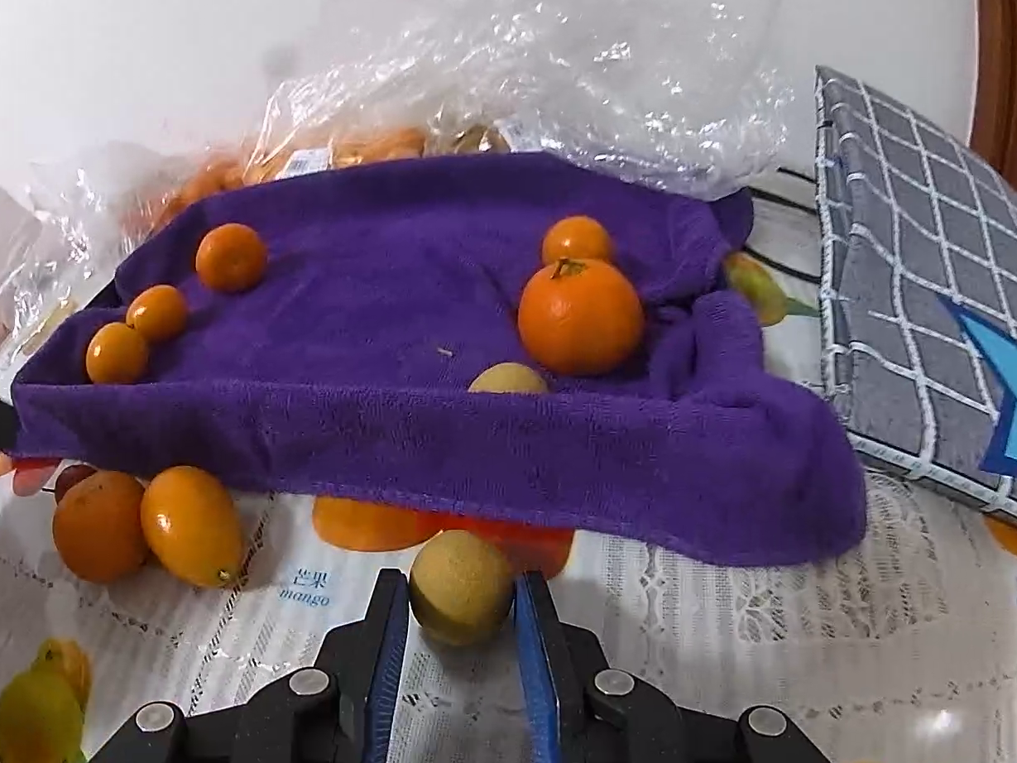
Out of the round yellow-green fruit @ x=462, y=588 and the oval orange fruit @ x=193, y=526, the one further from the camera is the oval orange fruit.
The width across the round yellow-green fruit @ x=462, y=588 works out to 2.4 centimeters.
The distance between the lens and the purple towel is 23.5 centimeters.
